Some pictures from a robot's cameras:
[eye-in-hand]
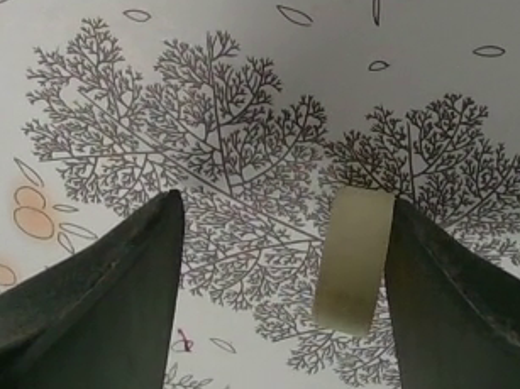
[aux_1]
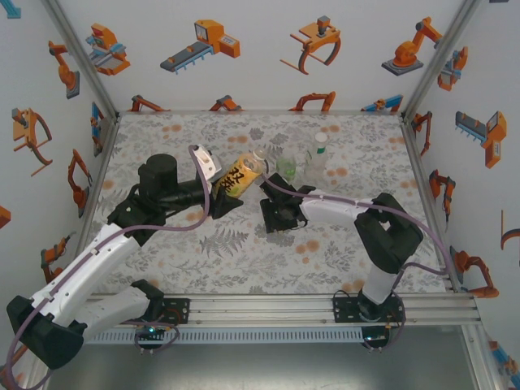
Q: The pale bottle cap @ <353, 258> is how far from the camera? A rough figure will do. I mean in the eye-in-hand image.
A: approx. 0.13 m
